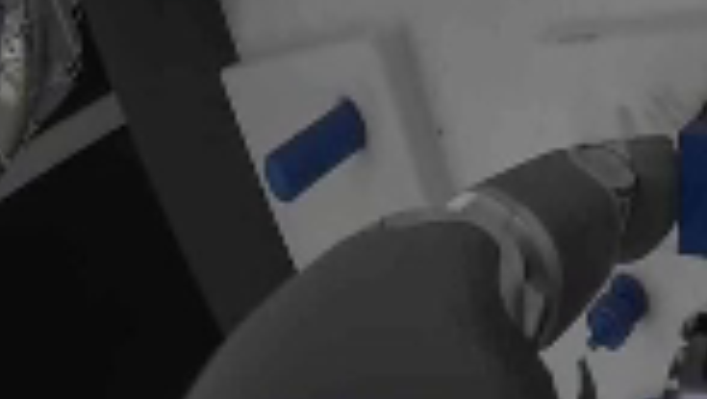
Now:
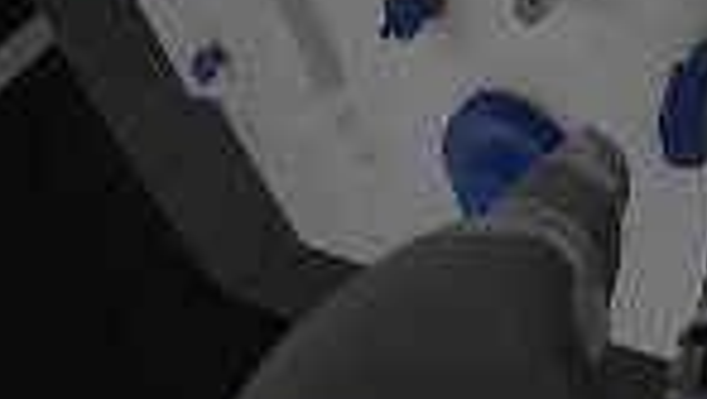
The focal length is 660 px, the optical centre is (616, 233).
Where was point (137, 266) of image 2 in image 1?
[177, 369]
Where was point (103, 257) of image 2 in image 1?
[144, 353]
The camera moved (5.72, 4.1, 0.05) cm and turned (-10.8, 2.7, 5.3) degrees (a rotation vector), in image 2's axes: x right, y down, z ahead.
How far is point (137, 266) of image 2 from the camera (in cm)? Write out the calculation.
In image 1: (177, 369)
Lens distortion: too large to triangulate
Depth by eye ≈ 132.0 cm
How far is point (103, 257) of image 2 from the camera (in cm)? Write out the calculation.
In image 1: (144, 353)
Lens distortion: too large to triangulate
Depth by eye ≈ 126.4 cm
